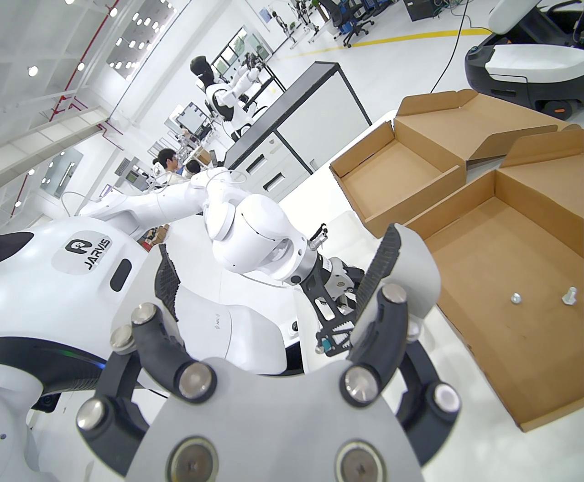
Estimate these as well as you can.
Distance of point [67, 59] from camera < 410 inches? Return a boolean. Answer: true
Point [398, 120] is how far from the camera? Measure in inches. Answer in a sentence. Answer: It's roughly 24.0 inches from the lens.
Need depth of point [276, 269] from the camera. Measure in inches. Tell me briefly. Answer: Depth: 12.3 inches.
Give me the range from the camera to point [157, 99]. Measure in inches. Tell me briefly. Answer: 196.2 inches.
I want the one farther from the camera, point [308, 112] or point [337, 40]. Answer in a sentence. Answer: The farther one is point [337, 40].
From where this photo was taken, how far away is point [487, 322]? Measure in inches. Tell me briefly. Answer: About 11.9 inches from the camera.
